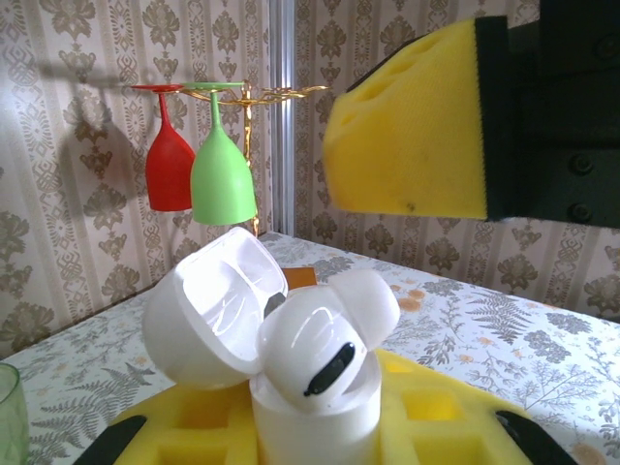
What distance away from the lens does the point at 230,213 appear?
475mm

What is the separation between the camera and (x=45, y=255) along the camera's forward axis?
525 mm

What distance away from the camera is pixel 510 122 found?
0.109 m

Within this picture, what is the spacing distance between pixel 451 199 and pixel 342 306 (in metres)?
0.061

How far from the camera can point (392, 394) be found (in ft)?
0.215

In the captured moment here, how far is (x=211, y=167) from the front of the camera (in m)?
0.458

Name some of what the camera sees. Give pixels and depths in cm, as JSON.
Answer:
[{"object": "charging case", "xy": [316, 427], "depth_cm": 5.1}]

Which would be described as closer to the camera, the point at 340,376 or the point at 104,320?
the point at 340,376

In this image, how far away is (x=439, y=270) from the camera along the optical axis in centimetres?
79.2

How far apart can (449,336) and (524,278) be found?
25.1 cm

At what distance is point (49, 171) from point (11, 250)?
11.4 cm

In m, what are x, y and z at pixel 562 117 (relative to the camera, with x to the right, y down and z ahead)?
(0.069, -0.032, 0.104)

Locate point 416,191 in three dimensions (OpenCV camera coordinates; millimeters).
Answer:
(26, -11, 96)

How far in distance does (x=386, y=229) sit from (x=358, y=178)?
29.95 inches

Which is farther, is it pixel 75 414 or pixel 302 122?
pixel 302 122

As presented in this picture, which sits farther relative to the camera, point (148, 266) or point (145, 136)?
point (148, 266)

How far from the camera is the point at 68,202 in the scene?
1.764ft

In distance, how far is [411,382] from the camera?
0.069 m
